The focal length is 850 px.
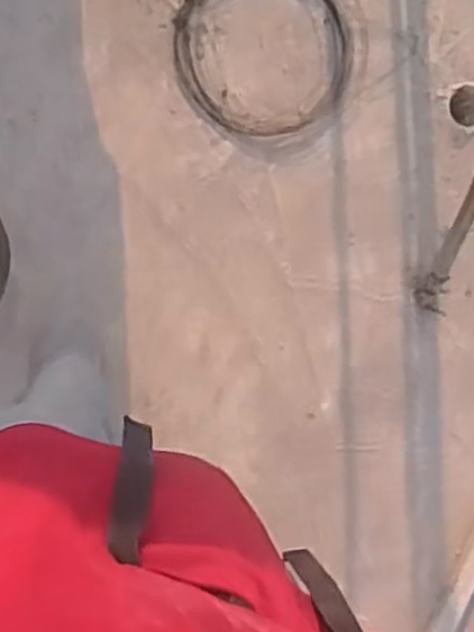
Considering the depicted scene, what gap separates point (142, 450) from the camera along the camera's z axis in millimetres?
606

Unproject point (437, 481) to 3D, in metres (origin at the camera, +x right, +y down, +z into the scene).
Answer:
(0.339, 0.282, 1.462)

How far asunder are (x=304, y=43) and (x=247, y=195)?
0.268 meters

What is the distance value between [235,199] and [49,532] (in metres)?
0.987

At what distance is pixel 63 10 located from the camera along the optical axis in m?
1.340

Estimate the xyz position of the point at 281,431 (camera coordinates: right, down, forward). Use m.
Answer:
(0.072, 0.190, 1.402)

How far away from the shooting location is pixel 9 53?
132.2cm

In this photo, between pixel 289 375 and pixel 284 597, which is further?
pixel 289 375

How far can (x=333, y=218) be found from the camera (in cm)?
141.9

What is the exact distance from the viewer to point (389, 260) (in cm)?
144.4

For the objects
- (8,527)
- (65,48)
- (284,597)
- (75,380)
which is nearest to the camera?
(8,527)

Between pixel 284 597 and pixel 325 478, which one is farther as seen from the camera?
pixel 325 478

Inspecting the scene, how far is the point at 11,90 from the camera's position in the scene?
132.4 cm

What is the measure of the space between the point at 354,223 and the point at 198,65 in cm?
36.5

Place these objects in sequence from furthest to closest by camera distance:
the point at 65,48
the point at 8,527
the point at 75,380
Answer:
the point at 65,48 > the point at 75,380 > the point at 8,527

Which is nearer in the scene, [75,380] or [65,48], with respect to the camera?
[75,380]

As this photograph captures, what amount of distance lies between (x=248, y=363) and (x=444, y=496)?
409 millimetres

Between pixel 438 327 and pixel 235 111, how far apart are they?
0.507 meters

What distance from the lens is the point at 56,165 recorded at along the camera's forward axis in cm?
133.3

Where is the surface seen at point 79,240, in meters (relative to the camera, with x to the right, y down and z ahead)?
(-0.252, -0.121, 1.336)

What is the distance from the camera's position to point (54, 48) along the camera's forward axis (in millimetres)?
1337

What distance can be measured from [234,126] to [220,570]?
100.6 centimetres

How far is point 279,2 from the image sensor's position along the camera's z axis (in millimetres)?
1402
